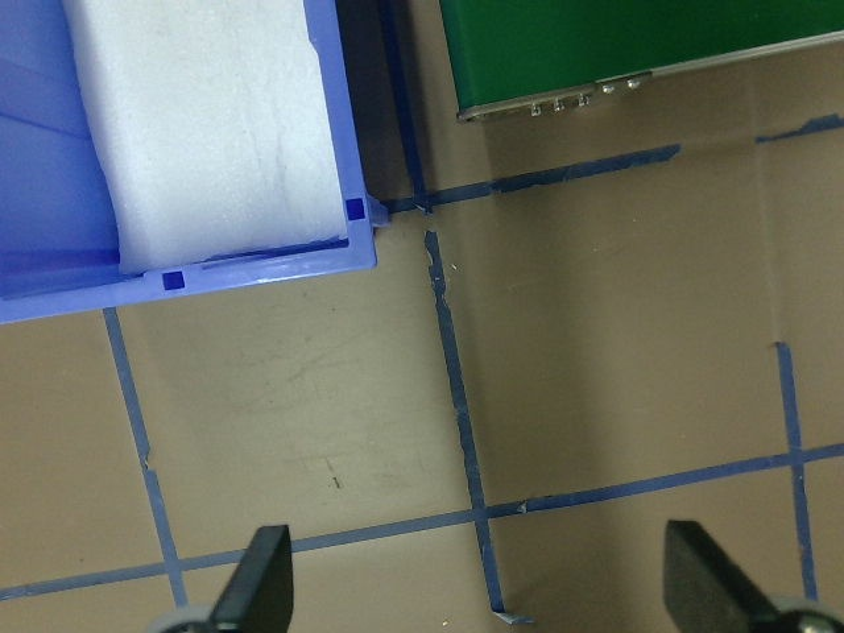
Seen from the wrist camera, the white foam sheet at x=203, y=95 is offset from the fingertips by sixteen centimetres left.
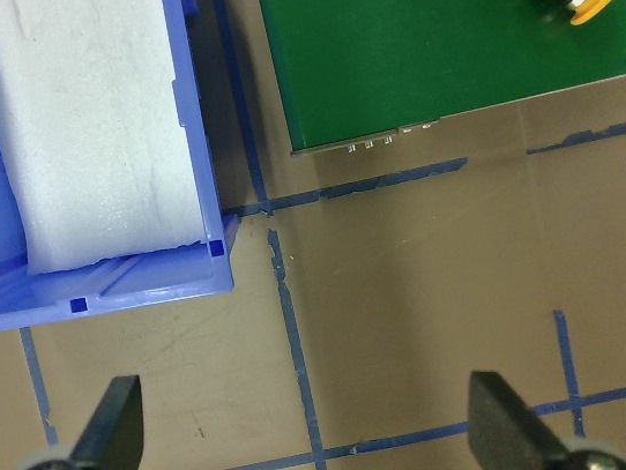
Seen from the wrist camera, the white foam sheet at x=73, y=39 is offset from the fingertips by seventeen centimetres left.
